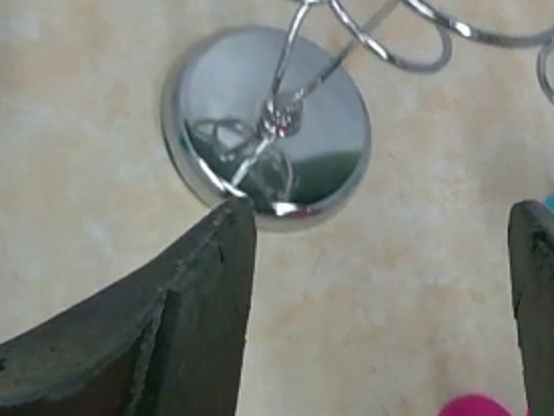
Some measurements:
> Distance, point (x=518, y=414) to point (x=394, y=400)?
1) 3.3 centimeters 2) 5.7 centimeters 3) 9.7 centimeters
3
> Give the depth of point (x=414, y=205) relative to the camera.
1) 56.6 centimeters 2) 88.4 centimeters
1
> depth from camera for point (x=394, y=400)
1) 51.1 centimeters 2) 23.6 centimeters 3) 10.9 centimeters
1
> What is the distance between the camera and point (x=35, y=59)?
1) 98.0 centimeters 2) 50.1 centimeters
2
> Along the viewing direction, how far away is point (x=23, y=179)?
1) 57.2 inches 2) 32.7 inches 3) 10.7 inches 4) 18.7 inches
4
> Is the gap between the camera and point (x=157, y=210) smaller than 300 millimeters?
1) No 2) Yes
1
